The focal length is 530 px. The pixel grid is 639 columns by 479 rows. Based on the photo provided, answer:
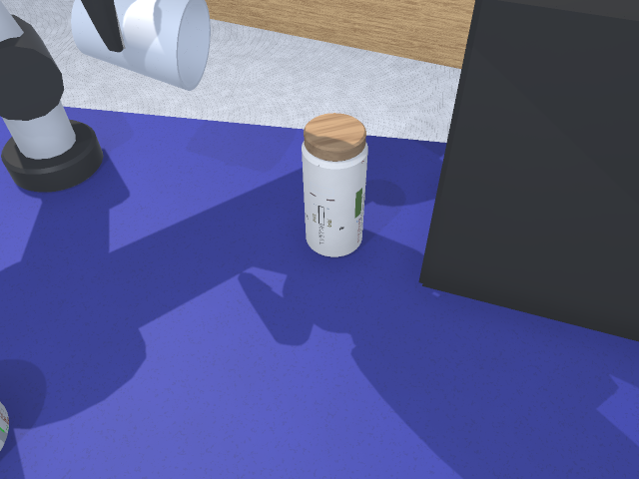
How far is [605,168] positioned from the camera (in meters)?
0.374

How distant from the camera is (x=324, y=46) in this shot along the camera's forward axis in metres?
2.795

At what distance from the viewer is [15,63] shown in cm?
53.5

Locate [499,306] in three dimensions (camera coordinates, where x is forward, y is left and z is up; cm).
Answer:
(51.8, -18.0, -6.7)

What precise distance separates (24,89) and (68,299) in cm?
22.0

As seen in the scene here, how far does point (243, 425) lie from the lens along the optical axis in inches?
17.43

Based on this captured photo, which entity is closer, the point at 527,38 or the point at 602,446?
the point at 527,38

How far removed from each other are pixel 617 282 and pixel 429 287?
171 millimetres

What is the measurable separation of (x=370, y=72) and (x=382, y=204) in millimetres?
2153

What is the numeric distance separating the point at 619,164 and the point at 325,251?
287 mm

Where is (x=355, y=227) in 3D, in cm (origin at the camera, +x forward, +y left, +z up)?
(53.7, -3.7, 1.3)

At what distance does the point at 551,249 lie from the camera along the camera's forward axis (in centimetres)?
44.5

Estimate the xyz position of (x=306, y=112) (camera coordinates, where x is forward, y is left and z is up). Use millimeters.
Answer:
(2386, 59, 573)

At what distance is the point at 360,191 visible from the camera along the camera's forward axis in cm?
50.6

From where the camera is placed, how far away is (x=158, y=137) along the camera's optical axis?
712 mm

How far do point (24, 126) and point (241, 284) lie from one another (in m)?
0.301

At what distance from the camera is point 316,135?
18.53 inches

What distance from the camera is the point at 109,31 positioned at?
0.419 meters

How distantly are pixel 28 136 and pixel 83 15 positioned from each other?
208 mm
